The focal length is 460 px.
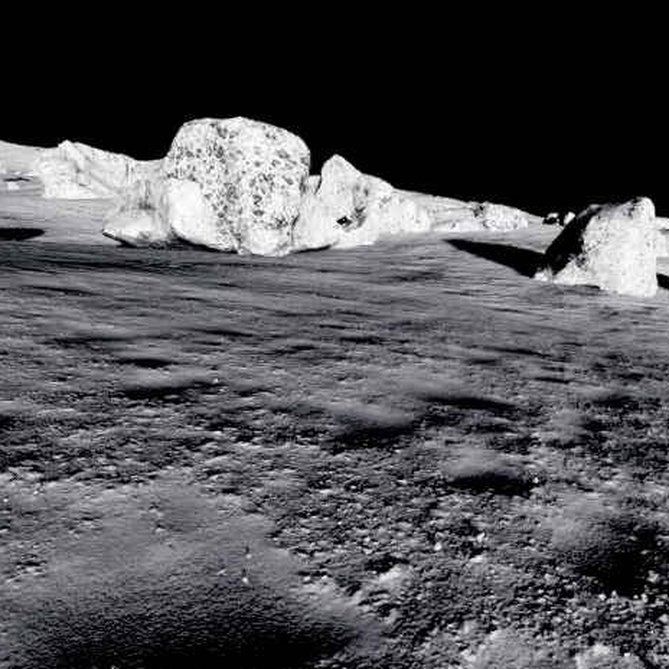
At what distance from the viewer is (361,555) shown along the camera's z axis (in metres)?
2.60

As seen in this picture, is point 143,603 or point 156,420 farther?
point 156,420

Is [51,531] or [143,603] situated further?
[51,531]

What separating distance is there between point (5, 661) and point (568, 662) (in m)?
2.30

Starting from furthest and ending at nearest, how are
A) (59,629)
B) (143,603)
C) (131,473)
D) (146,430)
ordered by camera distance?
(146,430) → (131,473) → (143,603) → (59,629)

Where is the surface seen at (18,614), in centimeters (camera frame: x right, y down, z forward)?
(-131, 117, 208)

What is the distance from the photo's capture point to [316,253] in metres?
32.3

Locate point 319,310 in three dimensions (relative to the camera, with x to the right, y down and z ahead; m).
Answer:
(-0.31, -0.55, 10.74)

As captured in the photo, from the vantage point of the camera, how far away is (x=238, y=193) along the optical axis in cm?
2532

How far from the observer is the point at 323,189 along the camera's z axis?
48128mm

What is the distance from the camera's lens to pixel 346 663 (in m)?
1.93

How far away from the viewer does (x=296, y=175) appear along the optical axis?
2626cm

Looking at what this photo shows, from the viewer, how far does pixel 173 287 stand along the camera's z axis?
1149cm

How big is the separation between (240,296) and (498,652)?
33.1 feet

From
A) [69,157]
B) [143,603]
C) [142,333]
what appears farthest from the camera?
[69,157]

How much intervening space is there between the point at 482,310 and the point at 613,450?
10.1 metres

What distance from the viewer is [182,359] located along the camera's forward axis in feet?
19.2

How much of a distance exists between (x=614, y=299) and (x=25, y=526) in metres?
22.7

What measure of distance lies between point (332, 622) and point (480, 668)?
677 millimetres

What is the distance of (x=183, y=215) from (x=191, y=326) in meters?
19.8

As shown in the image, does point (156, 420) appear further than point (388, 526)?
Yes

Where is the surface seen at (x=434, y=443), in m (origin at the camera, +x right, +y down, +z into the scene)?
(0.94, 1.00, 4.19)

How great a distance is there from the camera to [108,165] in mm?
74202
